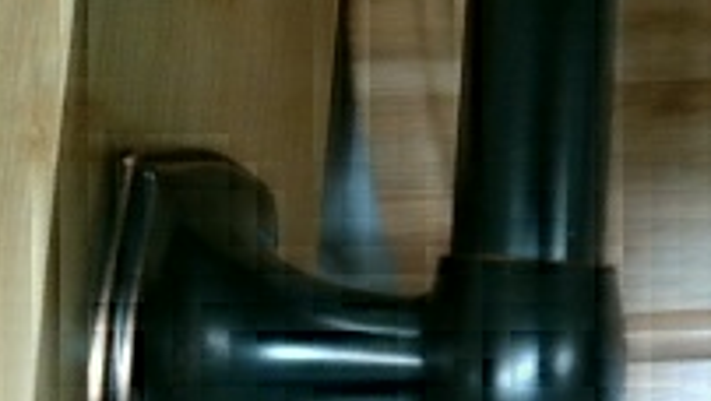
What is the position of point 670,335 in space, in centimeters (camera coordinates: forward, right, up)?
(20.9, 6.2, -2.7)

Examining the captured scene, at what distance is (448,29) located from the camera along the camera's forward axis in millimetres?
218

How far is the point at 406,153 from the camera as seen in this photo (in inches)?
8.64

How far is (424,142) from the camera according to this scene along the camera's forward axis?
218 millimetres

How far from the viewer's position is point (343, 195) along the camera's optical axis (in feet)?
0.735

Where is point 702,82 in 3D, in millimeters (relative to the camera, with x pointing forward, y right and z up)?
(207, 68, 23)

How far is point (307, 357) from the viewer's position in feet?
0.413

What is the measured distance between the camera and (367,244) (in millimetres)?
222

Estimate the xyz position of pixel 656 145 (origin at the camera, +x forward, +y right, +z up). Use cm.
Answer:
(21.0, 5.9, 1.1)

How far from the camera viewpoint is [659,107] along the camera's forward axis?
209mm

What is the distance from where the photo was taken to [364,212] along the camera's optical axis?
0.222 meters

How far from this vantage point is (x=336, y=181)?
0.225 meters
